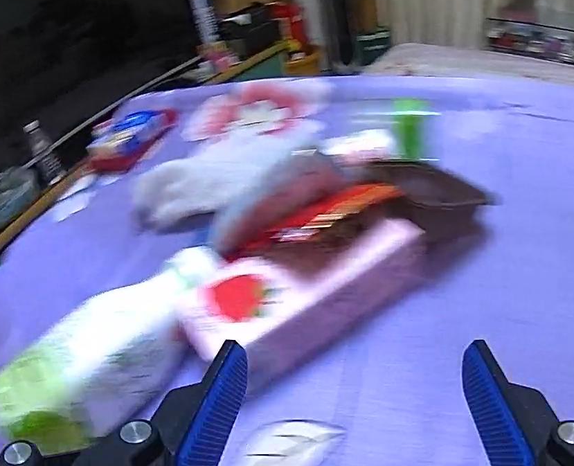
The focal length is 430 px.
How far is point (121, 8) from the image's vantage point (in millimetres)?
1604

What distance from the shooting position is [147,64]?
1814mm

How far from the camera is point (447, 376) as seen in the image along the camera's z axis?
0.610 ft

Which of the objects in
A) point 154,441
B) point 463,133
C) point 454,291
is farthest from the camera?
point 463,133

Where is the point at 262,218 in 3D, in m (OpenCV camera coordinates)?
(-0.016, -0.009, 0.267)

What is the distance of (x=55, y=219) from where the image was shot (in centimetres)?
39.7

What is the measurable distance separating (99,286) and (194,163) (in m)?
0.120

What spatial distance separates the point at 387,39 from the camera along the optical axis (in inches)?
99.78

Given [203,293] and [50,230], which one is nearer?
[203,293]

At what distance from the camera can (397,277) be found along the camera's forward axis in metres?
0.223

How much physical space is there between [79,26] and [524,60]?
7.122ft

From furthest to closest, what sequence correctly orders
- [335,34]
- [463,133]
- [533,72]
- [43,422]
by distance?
[335,34] → [533,72] → [463,133] → [43,422]

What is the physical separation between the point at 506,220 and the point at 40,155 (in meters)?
1.489

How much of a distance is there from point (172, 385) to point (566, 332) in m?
0.214

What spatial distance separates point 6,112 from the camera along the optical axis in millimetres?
1328

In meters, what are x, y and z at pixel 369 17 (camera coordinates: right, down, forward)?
(0.497, -1.421, 2.510)

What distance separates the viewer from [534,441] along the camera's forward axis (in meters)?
0.064

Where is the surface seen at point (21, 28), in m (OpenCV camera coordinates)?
(-1.061, -0.779, 1.275)

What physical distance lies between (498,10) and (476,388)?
2.812 metres

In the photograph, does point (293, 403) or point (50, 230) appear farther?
point (50, 230)

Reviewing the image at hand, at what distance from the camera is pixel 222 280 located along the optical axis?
21.5 cm

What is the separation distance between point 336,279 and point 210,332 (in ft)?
0.212

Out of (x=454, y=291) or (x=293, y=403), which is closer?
(x=293, y=403)
